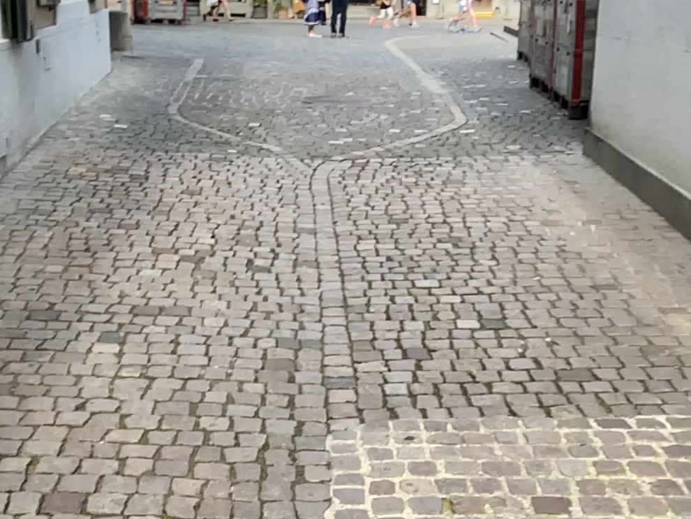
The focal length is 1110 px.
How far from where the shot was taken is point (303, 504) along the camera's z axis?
9.23 ft

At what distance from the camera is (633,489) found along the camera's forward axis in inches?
114

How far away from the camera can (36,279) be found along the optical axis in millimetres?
4433

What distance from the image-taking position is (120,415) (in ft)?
10.7

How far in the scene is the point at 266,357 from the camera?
3.76 metres

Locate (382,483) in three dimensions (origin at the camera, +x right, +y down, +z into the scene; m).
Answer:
(0.10, 0.59, 2.92)

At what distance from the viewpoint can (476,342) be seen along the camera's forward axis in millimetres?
3936

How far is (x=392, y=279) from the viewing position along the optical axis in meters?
4.63

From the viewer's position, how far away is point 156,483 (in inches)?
114

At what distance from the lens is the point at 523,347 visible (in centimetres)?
388
